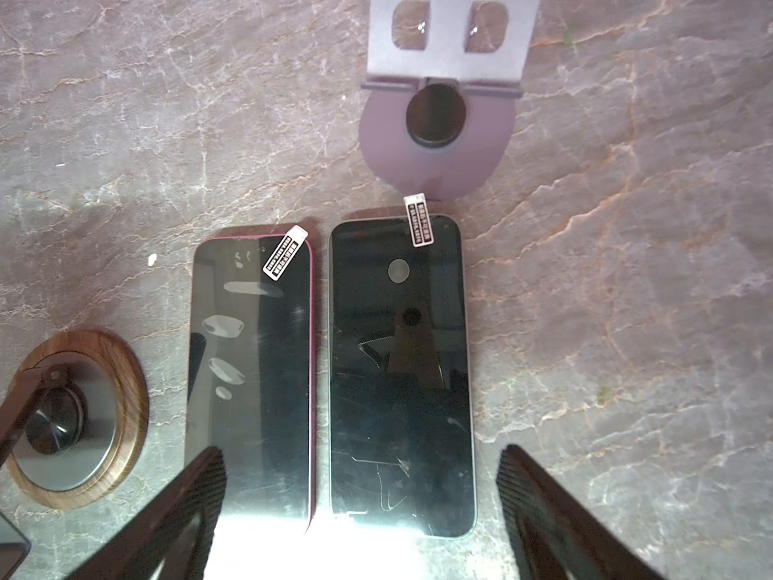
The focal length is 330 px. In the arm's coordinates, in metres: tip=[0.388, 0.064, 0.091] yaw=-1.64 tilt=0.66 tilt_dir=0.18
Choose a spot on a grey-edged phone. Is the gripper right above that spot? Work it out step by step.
Grey-edged phone: at (401, 381)
Going straight down, the gripper lands at: (379, 413)
Offset right in the picture ≈ 0.011 m
Offset up in the picture ≈ 0.015 m
Picture right, in the arm's axes = (cos(yaw), sin(yaw)) = (cos(-1.64), sin(-1.64)) = (-0.069, -0.998)
Picture up, in the arm's axes = (-sin(yaw), cos(yaw)) = (0.998, -0.069)
Move = offset right · picture right + offset up · picture up = 0.011 · (-0.069, -0.998) + 0.015 · (0.998, -0.069) = (0.014, -0.012) m
New position = tip + move = (0.388, 0.064) + (0.014, -0.012) = (0.402, 0.052) m
Distance to move = √(0.014² + (-0.012)²) = 0.018 m
Lined up (within 0.02 m)? 0.018 < 0.02, so yes
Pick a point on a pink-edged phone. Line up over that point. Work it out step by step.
Pink-edged phone: at (249, 381)
Going straight down, the gripper lands at: (379, 413)
Offset right in the picture ≈ -0.069 m
Offset up in the picture ≈ 0.013 m
Picture right, in the arm's axes = (cos(yaw), sin(yaw)) = (cos(-1.64), sin(-1.64)) = (-0.069, -0.998)
Picture up, in the arm's axes = (-sin(yaw), cos(yaw)) = (0.998, -0.069)
Move = offset right · picture right + offset up · picture up = -0.069 · (-0.069, -0.998) + 0.013 · (0.998, -0.069) = (0.018, 0.068) m
New position = tip + move = (0.388, 0.064) + (0.018, 0.068) = (0.406, 0.132) m
Distance to move = √(0.018² + 0.068²) = 0.070 m
Already lined up (within 0.02 m)? 0.070 ≥ 0.02, so no
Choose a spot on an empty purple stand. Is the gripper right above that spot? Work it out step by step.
Empty purple stand: at (438, 130)
Going straight down, the gripper lands at: (379, 413)
Offset right in the picture ≈ 0.034 m
Offset up in the picture ≈ 0.140 m
Picture right, in the arm's axes = (cos(yaw), sin(yaw)) = (cos(-1.64), sin(-1.64)) = (-0.069, -0.998)
Picture up, in the arm's axes = (-sin(yaw), cos(yaw)) = (0.998, -0.069)
Move = offset right · picture right + offset up · picture up = 0.034 · (-0.069, -0.998) + 0.140 · (0.998, -0.069) = (0.137, -0.044) m
New position = tip + move = (0.388, 0.064) + (0.137, -0.044) = (0.525, 0.020) m
Distance to move = √(0.137² + (-0.044)²) = 0.144 m
Lined up (within 0.02 m)? 0.144 ≥ 0.02, so no
